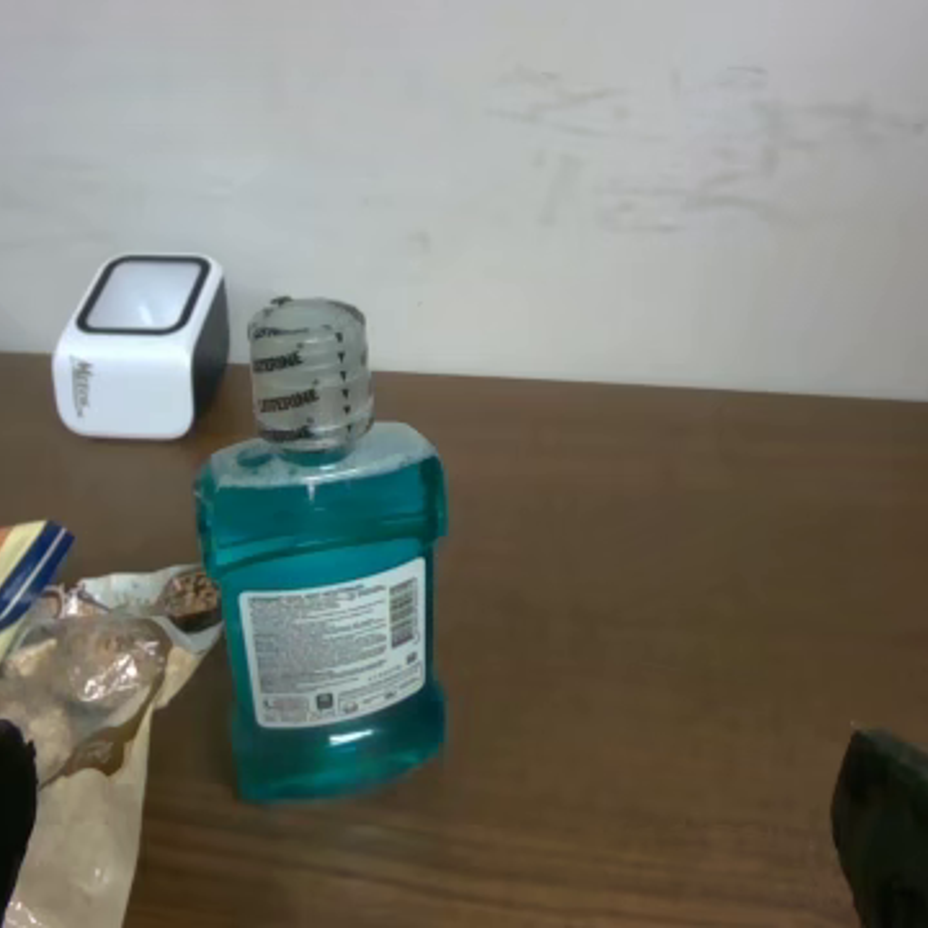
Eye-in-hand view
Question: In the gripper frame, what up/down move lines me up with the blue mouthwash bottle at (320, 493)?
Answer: down: 3.6 centimetres

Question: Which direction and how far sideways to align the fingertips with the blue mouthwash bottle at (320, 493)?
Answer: left: 3.2 centimetres

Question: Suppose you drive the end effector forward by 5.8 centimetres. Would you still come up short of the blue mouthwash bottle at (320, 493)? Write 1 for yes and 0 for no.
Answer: 1

